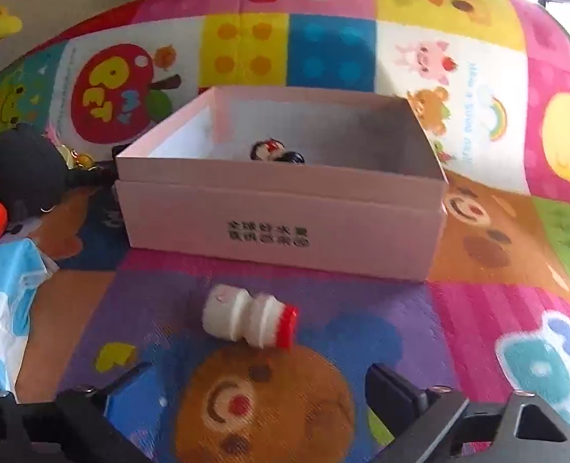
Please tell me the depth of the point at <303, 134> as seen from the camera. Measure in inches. Somewhere near 14.9in.
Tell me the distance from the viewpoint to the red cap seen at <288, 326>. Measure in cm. I'd estimate 17.2cm.
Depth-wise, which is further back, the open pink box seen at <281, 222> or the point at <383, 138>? The point at <383, 138> is the farther one.
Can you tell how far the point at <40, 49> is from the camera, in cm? Depth: 43.0cm.
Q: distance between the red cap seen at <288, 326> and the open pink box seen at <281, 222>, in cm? 6.7cm
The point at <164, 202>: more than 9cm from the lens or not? Yep
